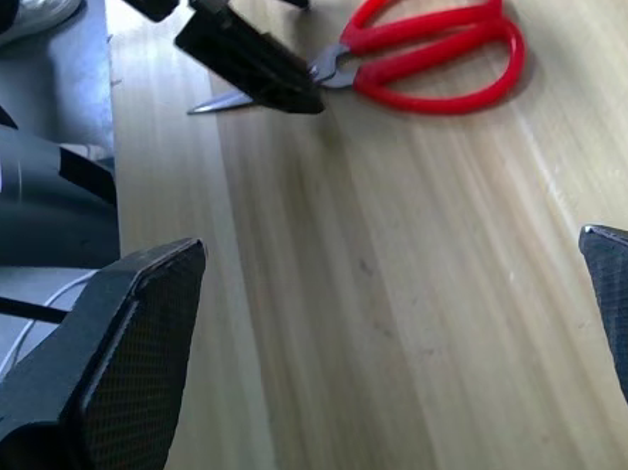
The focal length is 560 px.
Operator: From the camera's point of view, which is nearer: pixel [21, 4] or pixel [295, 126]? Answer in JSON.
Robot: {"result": "pixel [295, 126]"}
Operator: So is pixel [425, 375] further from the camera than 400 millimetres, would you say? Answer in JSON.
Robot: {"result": false}
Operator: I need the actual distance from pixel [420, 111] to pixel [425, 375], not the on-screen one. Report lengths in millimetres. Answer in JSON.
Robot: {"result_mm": 121}
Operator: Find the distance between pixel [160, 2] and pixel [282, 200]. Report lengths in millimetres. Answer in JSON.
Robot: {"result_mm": 99}
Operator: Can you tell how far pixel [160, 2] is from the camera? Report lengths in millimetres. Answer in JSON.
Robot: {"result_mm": 236}
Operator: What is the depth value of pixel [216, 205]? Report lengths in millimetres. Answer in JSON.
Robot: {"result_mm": 263}
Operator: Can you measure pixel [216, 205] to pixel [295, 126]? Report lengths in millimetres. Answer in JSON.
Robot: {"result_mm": 54}
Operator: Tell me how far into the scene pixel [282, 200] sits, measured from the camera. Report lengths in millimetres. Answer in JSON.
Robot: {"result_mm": 257}
